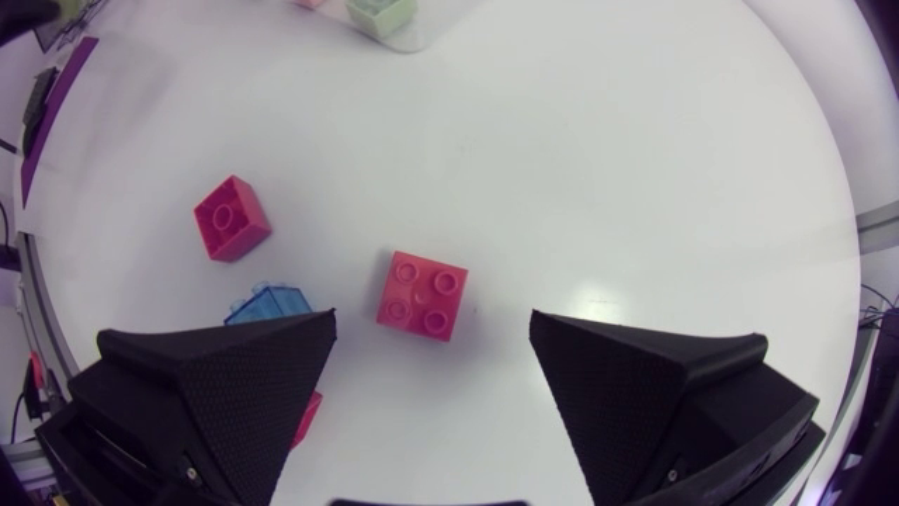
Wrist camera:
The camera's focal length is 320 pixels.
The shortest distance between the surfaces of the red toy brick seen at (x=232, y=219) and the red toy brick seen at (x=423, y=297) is 6 cm.
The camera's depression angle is 83 degrees.
